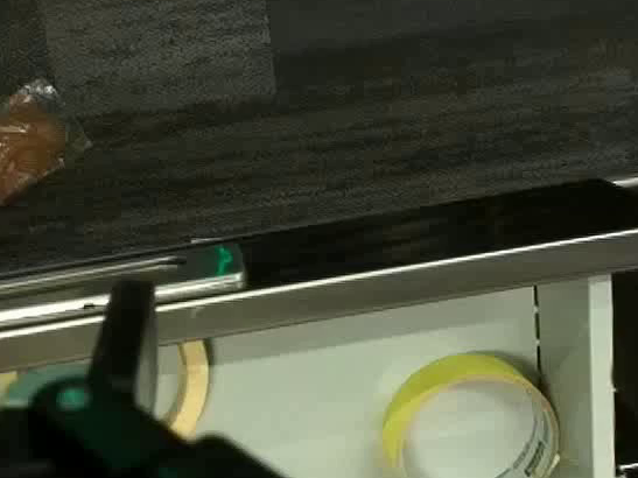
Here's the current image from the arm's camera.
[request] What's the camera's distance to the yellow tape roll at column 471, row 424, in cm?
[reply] 47.0 cm
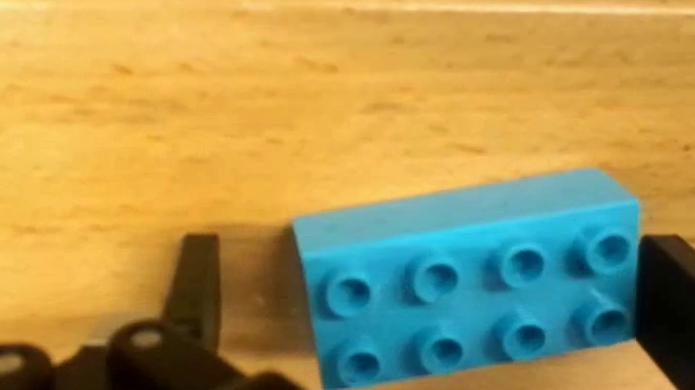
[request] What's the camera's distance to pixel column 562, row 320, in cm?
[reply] 16.0 cm
